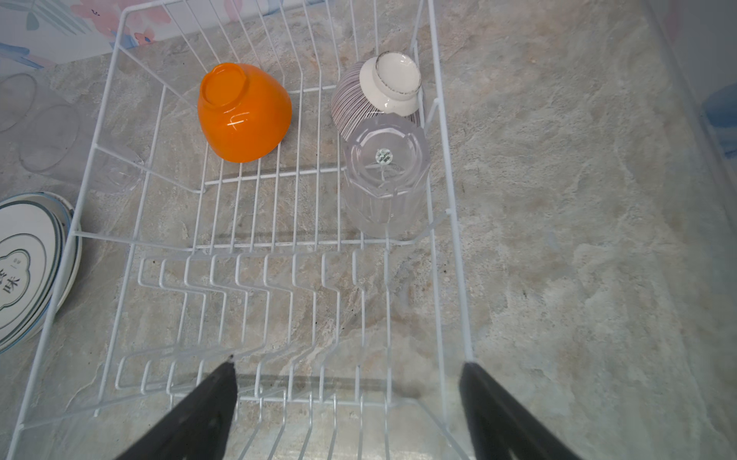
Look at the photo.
fingertip-to-pale ribbed bowl near (379, 93) lateral offset ... right: 33 millimeters
the orange bowl near (243, 113) sideways distance from gripper ... left: 112 millimeters
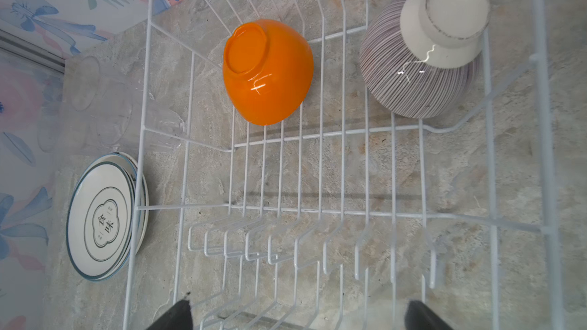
fingertip-to-orange bowl near (268, 71) lateral offset ... left: 29 millimeters
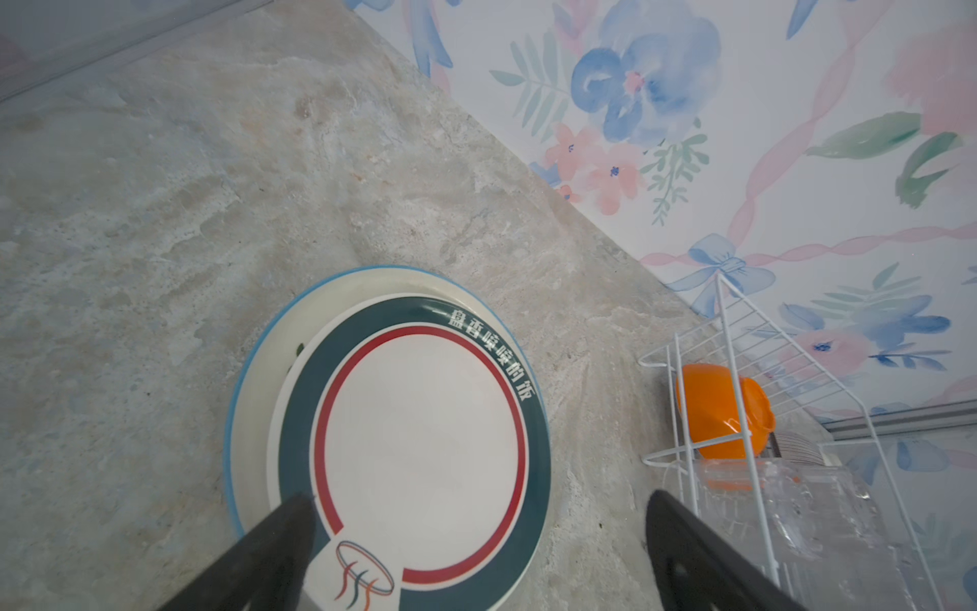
fingertip-to-blue-rimmed plate near (250, 403) lateral offset ... left: 112 millimeters
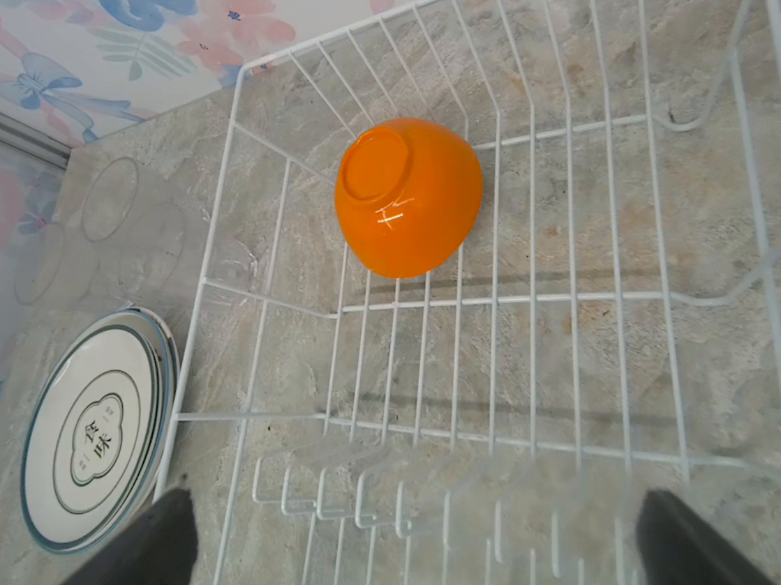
fingertip-to-orange bowl near (407, 197) lateral offset ... left: 4 millimeters
